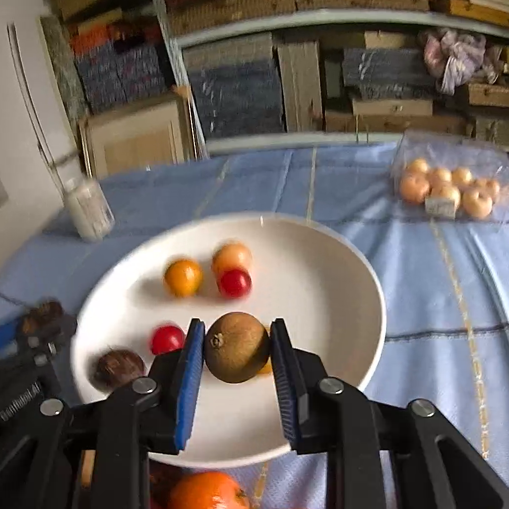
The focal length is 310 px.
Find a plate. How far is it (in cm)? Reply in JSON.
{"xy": [310, 279], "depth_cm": 27.2}
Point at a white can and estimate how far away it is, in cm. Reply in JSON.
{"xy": [85, 200], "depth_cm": 40.4}
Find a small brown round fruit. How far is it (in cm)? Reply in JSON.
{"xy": [236, 342], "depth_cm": 10.9}
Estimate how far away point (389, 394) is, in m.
0.18
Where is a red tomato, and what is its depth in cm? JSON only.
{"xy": [236, 281], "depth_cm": 25.7}
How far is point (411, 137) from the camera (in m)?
0.34
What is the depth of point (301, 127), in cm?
121.0
